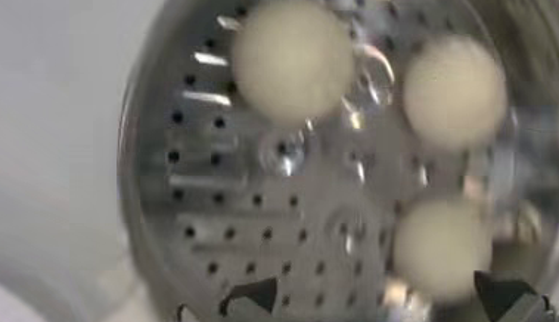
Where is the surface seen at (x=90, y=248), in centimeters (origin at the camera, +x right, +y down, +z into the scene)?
(-15.8, 7.5, 44.1)

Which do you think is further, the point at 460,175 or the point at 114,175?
the point at 114,175

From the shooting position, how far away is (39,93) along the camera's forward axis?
0.419 meters

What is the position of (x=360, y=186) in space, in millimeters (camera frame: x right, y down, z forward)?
(57, 18, 336)

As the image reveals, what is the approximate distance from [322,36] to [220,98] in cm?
7.5

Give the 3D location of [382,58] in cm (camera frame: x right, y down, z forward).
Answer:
(7.2, -7.1, 33.1)

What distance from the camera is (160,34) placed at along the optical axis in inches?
10.35

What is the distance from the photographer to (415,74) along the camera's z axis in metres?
0.325

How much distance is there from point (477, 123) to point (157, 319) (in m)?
0.228

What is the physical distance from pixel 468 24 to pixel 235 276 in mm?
237

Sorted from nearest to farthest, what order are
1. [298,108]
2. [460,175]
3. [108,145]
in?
[298,108]
[460,175]
[108,145]

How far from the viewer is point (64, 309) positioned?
0.441 metres

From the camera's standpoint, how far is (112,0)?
1.394 ft

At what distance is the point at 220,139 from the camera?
1.014 ft

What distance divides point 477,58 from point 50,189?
35.0cm

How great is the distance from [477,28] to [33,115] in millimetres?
350

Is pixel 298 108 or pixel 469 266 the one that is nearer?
pixel 298 108

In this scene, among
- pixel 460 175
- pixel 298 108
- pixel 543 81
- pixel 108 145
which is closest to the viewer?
pixel 298 108

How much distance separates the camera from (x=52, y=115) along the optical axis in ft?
1.388

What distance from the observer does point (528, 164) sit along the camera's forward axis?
34.7cm

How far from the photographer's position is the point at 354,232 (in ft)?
1.112

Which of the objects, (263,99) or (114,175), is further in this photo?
(114,175)

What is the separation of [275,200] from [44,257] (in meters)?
0.226
